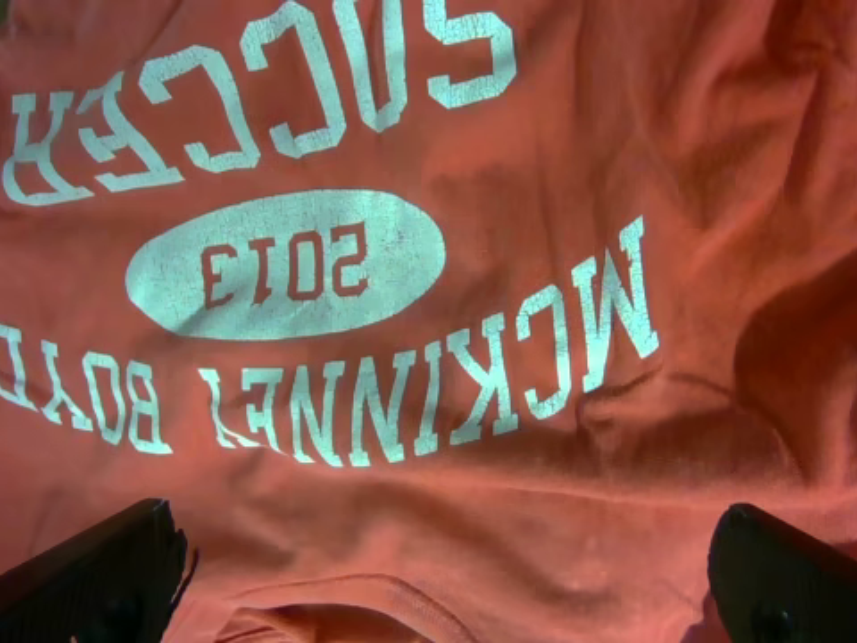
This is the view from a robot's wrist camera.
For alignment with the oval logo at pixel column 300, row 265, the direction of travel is left.
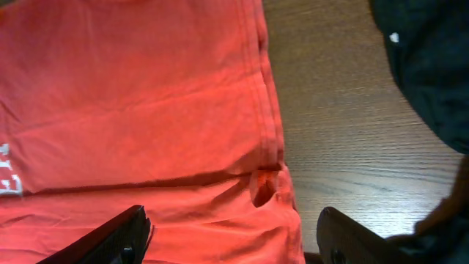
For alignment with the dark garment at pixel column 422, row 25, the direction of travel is right.
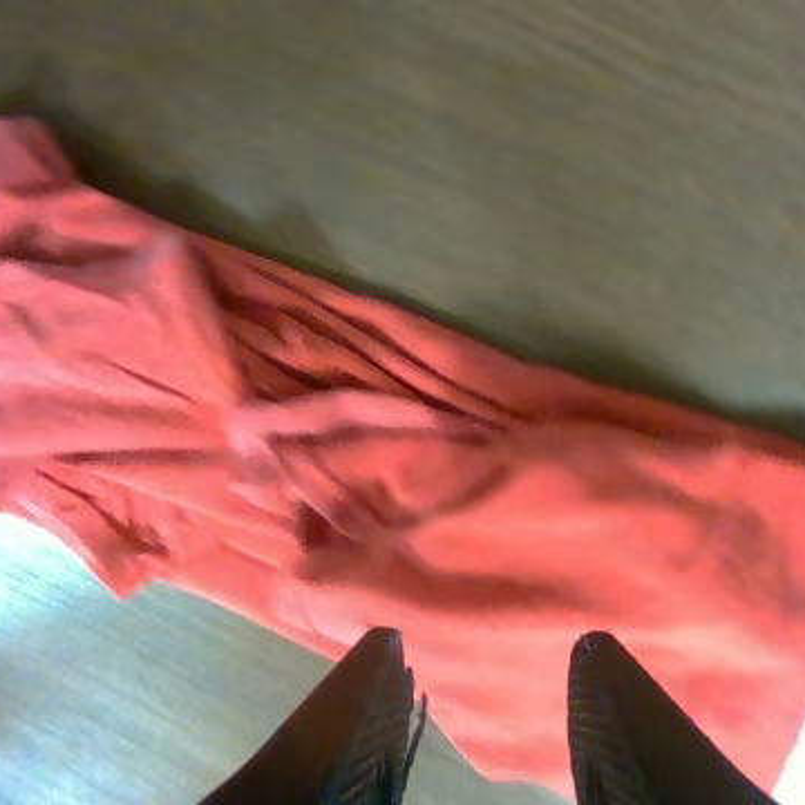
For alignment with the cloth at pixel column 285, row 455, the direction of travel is left.
